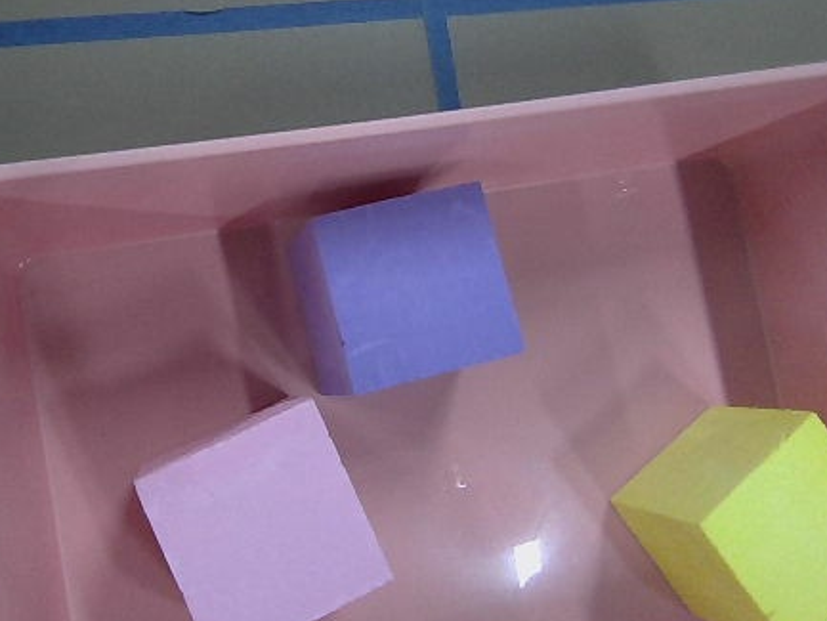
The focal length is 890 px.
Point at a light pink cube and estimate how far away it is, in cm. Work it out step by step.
Pixel: (262, 528)
Opposite edges: (171, 571), (352, 489)
Apparent size = sqrt((352 - 171)**2 + (571 - 489)**2) = 199 px
True size ~ 6.1 cm
Distance from the camera = focal length * true size / apparent size = 890 * 6.1 / 199 = 27.3 cm
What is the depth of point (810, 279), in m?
0.36
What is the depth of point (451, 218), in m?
0.30
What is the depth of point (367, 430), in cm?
34.5
